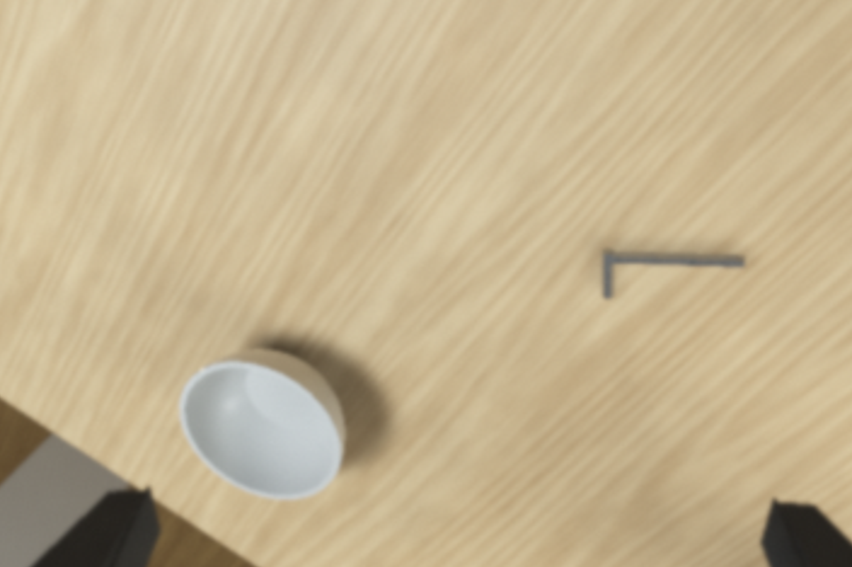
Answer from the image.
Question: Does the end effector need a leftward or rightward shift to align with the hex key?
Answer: That's right.

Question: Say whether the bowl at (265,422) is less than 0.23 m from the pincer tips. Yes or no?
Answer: no

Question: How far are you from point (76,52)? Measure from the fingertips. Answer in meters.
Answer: roughly 0.393 m

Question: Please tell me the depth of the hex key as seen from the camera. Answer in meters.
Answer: Somewhere near 0.403 m.

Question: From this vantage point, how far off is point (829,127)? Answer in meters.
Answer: 0.359 m.

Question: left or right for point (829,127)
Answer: I'd say right.

